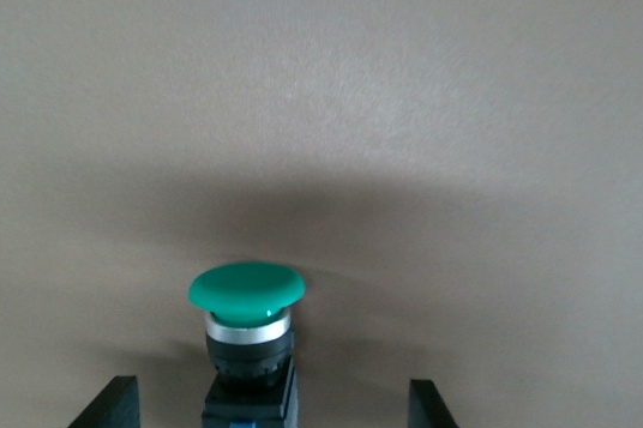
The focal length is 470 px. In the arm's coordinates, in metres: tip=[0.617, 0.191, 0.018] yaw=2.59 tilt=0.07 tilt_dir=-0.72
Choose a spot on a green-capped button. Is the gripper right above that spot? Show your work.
Green-capped button: pixel (246, 291)
Going straight down, the gripper lands at: (278, 391)
Offset right in the image: about -0.008 m
Offset up in the image: about 0.038 m
Image right, in the arm's axes = (cos(yaw), sin(yaw)) = (cos(2.59), sin(2.59)) = (-0.852, 0.524)
Image up, in the arm's axes = (-sin(yaw), cos(yaw)) = (-0.524, -0.852)
Move = offset right * image right + offset up * image up = -0.008 * (-0.852, 0.524) + 0.038 * (-0.524, -0.852) = (-0.013, -0.037) m
Target = tip + move = (0.617, 0.191) + (-0.013, -0.037) = (0.604, 0.154) m
Length of the move = sqrt((-0.013)^2 + (-0.037)^2) = 0.039 m
Lined up (within 0.02 m)? 0.039 >= 0.02, so no
